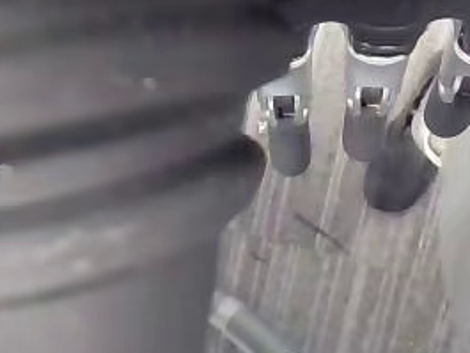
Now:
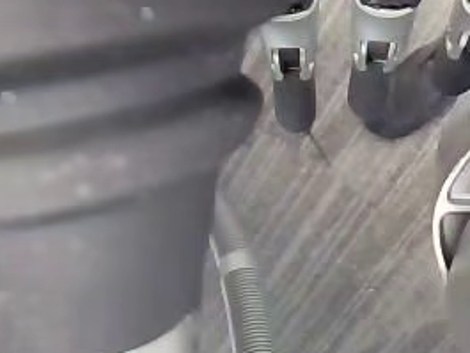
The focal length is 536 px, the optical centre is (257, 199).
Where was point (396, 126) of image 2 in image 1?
[399, 198]
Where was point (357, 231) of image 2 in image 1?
[399, 308]
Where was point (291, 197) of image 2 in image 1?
[323, 296]
